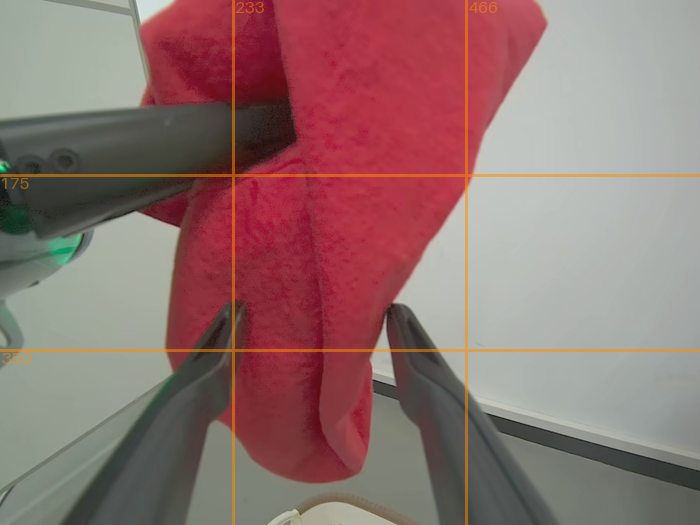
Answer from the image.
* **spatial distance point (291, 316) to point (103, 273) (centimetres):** 66
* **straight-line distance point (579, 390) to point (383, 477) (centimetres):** 39
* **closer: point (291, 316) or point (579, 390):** point (291, 316)
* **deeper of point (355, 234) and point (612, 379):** point (612, 379)
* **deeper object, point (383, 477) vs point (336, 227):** point (383, 477)
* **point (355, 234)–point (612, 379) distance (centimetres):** 72
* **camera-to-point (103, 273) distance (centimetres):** 61
